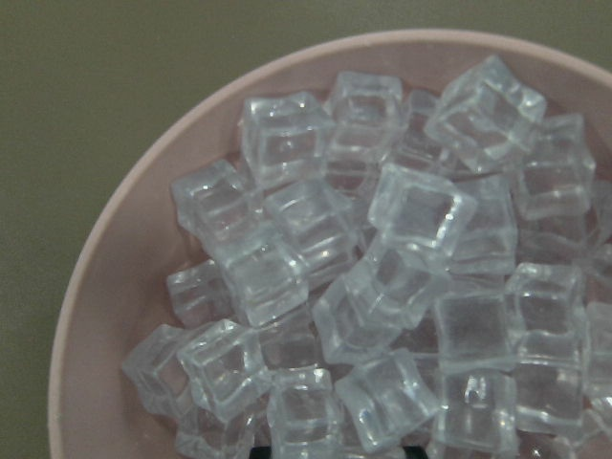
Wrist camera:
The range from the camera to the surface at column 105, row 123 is 24.8 centimetres.
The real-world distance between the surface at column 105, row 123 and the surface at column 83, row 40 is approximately 5.4 centimetres.
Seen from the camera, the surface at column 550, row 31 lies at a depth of 21.8 centimetres.
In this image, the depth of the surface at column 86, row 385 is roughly 14.0 centimetres.
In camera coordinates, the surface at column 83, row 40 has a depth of 25.7 centimetres.
